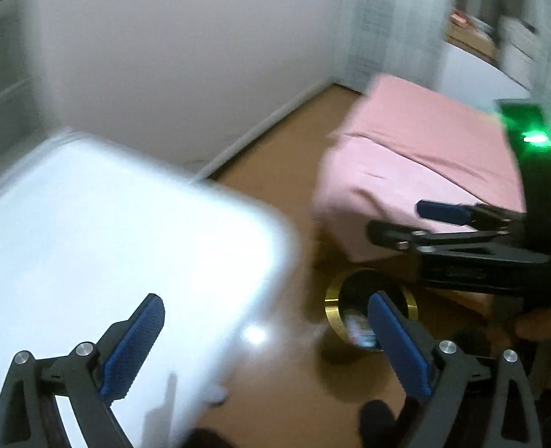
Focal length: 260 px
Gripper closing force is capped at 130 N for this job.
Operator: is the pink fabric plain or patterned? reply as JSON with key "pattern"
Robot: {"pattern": "plain"}
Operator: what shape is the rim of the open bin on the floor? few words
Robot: round
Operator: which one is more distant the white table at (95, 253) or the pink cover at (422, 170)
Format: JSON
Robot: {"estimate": "pink cover"}
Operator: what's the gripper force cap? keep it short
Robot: 130 N
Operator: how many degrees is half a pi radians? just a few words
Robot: 90 degrees
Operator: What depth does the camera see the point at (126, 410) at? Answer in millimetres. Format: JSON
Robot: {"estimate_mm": 103}
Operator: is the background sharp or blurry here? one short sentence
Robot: The background is blurry and out of focus.
